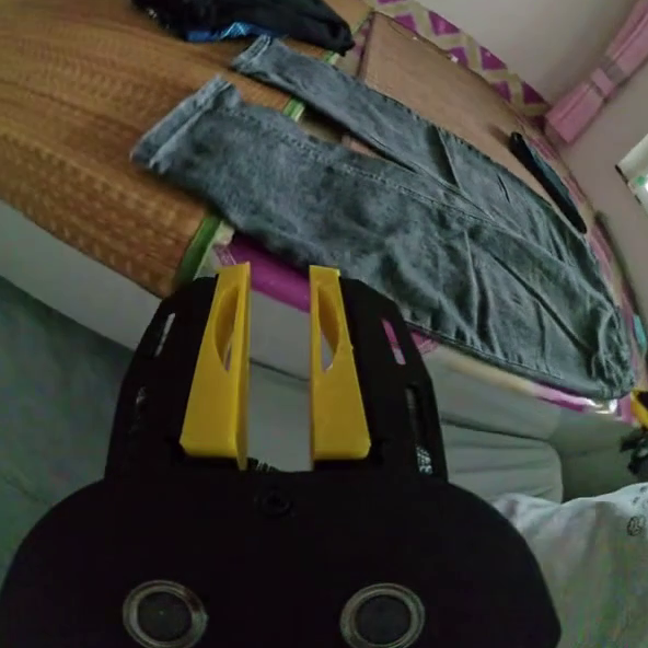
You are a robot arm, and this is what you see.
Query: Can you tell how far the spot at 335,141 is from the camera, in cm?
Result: 40 centimeters
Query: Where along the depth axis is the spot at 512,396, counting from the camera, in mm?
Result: 391 millimeters
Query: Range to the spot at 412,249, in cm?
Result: 36 centimeters
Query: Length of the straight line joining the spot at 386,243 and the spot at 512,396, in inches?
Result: 11 inches
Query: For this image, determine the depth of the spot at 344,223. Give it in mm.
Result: 329 millimeters
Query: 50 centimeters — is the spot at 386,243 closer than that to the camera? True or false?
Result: true
